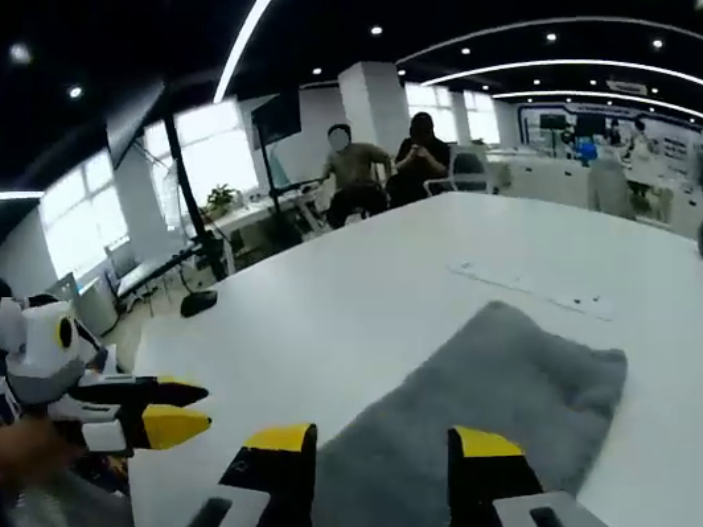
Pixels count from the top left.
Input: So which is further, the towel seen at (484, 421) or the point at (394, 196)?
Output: point at (394, 196)
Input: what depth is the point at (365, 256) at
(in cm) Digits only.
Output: 59.9
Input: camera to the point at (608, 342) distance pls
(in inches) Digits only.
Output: 8.0
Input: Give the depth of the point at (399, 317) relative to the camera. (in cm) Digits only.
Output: 35.8
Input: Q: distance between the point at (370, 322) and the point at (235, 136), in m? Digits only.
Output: 4.111
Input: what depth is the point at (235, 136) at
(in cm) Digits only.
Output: 354.1
